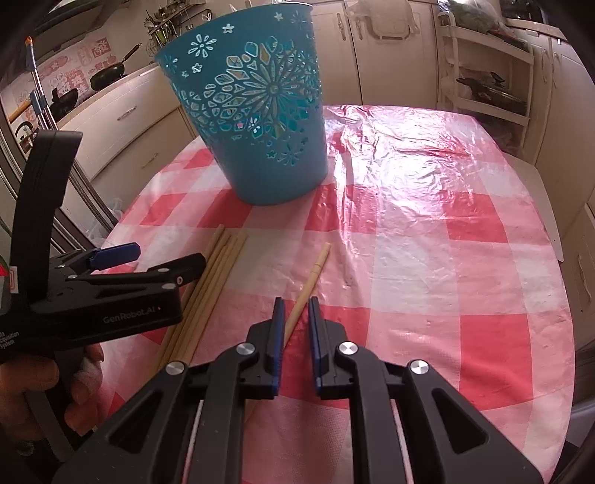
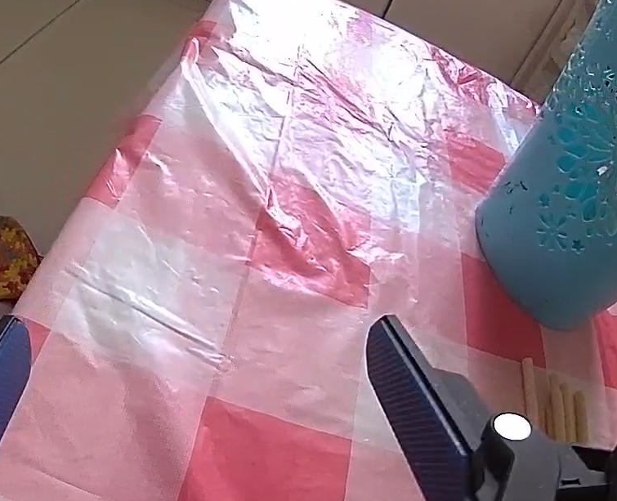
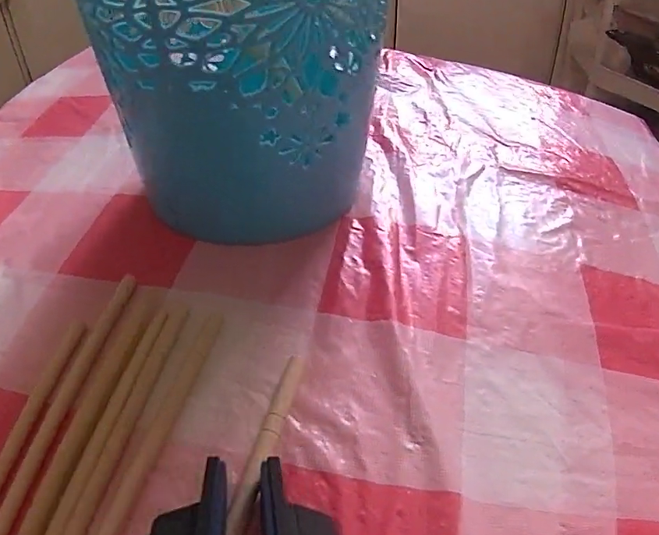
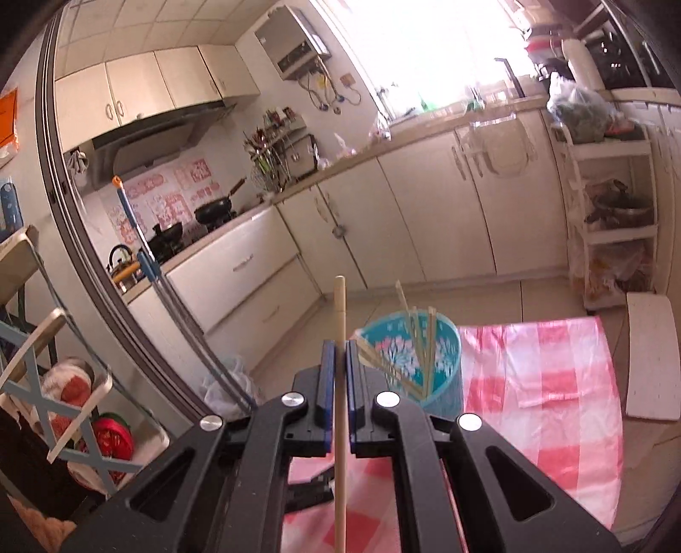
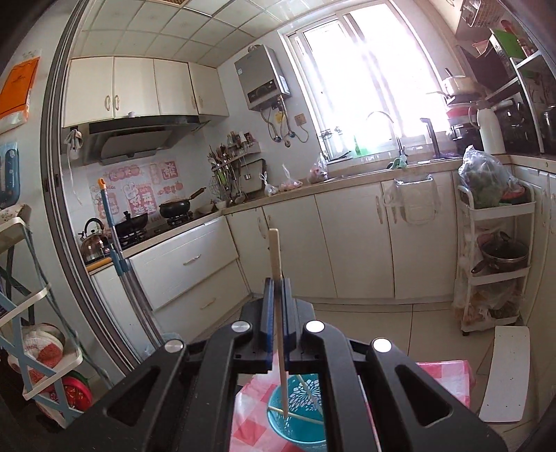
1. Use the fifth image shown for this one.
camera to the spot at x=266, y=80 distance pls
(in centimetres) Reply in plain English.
The z-distance from the camera to the spot at x=266, y=80 is 138.7 cm.
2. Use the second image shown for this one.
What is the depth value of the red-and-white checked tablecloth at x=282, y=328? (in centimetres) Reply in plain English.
The depth of the red-and-white checked tablecloth at x=282, y=328 is 18.9 cm.
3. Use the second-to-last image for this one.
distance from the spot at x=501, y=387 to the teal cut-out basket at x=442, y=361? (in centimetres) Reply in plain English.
The real-world distance between the spot at x=501, y=387 and the teal cut-out basket at x=442, y=361 is approximately 13.3 cm.
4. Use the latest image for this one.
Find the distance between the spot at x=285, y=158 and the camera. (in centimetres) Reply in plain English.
The estimated depth of the spot at x=285, y=158 from the camera is 173.0 cm.
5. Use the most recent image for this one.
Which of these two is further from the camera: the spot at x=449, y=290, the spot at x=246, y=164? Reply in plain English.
Of the spot at x=449, y=290 and the spot at x=246, y=164, the one with the larger depth is the spot at x=246, y=164.
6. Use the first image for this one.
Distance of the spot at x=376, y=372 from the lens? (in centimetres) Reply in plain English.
From where the picture was taken, the spot at x=376, y=372 is about 6.5 cm away.
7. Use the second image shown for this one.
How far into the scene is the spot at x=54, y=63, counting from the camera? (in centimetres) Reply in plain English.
The spot at x=54, y=63 lies at roughly 83.3 cm from the camera.
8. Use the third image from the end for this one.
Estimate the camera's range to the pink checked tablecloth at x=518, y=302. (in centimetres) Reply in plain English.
The depth of the pink checked tablecloth at x=518, y=302 is 17.7 cm.
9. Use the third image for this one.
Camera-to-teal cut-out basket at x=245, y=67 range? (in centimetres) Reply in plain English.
Measured from the camera, the teal cut-out basket at x=245, y=67 is 13.5 cm away.
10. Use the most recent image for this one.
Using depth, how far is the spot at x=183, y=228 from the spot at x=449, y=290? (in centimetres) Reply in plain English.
As the crow flies, the spot at x=183, y=228 to the spot at x=449, y=290 is 163.0 cm.
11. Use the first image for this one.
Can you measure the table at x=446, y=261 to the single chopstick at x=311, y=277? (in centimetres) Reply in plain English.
Between the table at x=446, y=261 and the single chopstick at x=311, y=277, the distance is 9.2 cm.
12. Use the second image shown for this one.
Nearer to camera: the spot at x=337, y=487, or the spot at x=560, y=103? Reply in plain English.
Of the two, the spot at x=337, y=487 and the spot at x=560, y=103, the one nearest the camera is the spot at x=337, y=487.
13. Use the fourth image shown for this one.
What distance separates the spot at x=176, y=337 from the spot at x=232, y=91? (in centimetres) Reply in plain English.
Measured in 3D, the distance from the spot at x=176, y=337 to the spot at x=232, y=91 is 170.9 cm.
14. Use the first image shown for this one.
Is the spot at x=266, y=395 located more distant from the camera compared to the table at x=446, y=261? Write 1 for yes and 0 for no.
0
